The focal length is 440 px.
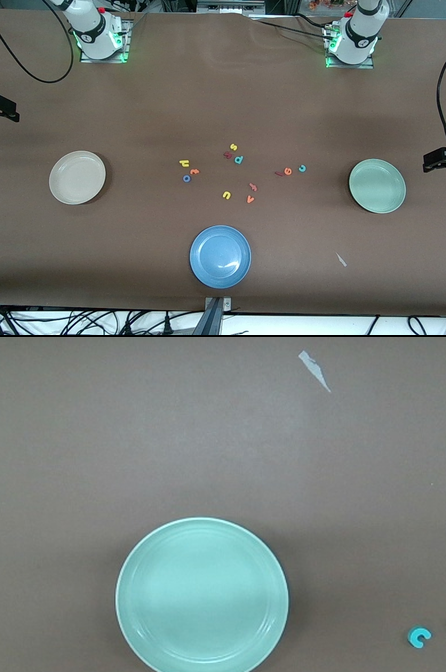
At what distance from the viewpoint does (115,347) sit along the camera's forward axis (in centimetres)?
50.6

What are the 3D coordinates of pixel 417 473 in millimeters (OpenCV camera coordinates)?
(221, -34, 513)

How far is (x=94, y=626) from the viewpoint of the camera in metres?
0.526

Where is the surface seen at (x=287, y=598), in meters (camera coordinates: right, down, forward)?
(0.073, 0.107, 0.499)

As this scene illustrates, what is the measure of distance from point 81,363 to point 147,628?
1.024 ft

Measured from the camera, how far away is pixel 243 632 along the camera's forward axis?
20.40 inches

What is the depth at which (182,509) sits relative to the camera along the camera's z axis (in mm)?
517

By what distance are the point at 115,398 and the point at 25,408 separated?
0.105 m

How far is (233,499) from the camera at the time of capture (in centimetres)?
51.6

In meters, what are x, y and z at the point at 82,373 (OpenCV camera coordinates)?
(-0.158, -0.147, 0.507)

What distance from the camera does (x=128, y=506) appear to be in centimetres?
51.7

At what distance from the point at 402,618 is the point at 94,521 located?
0.383m

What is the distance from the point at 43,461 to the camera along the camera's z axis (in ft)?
1.685

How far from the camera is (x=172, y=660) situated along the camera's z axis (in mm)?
516

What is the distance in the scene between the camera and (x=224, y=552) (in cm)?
51.3

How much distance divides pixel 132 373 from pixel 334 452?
24.3cm

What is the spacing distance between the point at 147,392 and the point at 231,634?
0.297 metres

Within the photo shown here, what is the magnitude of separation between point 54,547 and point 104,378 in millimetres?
205
